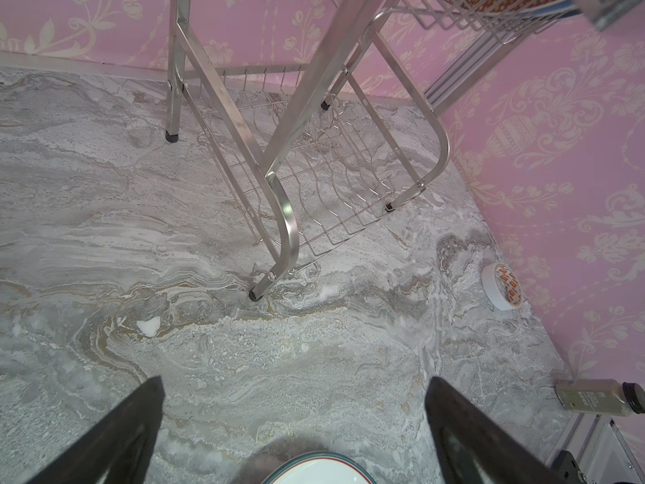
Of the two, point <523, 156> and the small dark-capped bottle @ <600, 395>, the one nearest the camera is the small dark-capped bottle @ <600, 395>.
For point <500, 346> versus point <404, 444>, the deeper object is point <500, 346>.
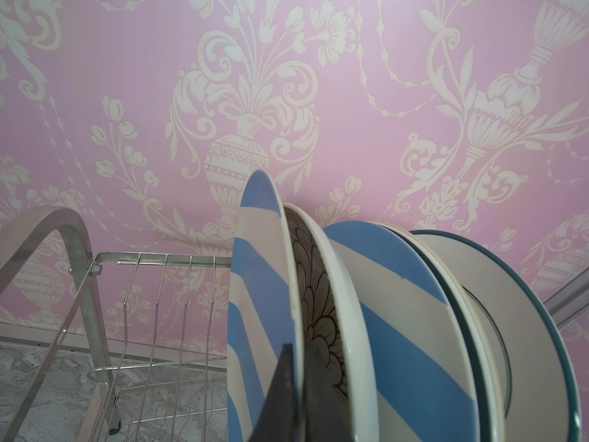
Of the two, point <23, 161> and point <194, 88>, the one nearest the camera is point <194, 88>.
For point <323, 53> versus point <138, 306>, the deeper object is point <138, 306>.
